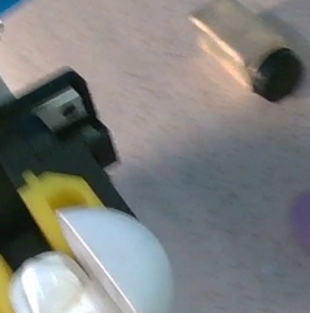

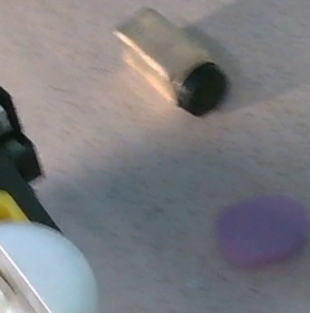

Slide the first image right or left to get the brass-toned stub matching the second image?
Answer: left
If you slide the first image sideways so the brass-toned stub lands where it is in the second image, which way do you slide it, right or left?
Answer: left
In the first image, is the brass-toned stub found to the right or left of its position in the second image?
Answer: right
